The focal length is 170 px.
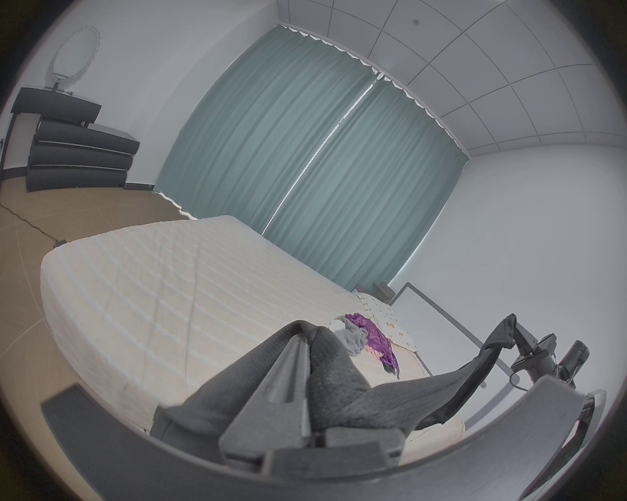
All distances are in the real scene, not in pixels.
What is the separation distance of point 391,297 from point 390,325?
2.282 feet

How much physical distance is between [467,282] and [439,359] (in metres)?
0.685

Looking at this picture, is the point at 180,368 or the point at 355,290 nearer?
the point at 180,368

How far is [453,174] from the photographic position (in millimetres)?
1780

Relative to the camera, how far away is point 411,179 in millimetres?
1781

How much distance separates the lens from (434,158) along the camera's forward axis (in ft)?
5.642

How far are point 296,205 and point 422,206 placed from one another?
5.139 feet

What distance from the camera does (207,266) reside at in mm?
660

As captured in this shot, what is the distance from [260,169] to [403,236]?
185.3cm

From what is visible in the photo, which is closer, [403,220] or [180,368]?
[180,368]

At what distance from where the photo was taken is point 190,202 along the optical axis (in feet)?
5.647

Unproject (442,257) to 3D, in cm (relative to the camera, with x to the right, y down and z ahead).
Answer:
(137.8, 7.8, 153.7)

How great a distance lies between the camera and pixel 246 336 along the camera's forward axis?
494 millimetres

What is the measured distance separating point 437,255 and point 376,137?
150.1cm

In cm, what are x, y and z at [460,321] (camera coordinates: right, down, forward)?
(114.8, 55.6, 99.4)

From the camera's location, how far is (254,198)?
1752 mm

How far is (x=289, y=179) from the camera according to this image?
1721 mm

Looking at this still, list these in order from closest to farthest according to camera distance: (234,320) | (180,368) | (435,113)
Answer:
(180,368), (234,320), (435,113)

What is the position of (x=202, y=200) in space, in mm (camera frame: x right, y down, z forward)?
(-1296, -593, 1725)

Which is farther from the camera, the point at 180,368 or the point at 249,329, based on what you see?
the point at 249,329

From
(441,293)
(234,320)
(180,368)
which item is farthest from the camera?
(441,293)

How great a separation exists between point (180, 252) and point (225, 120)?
5.962ft

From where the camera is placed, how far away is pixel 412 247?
1.998 m
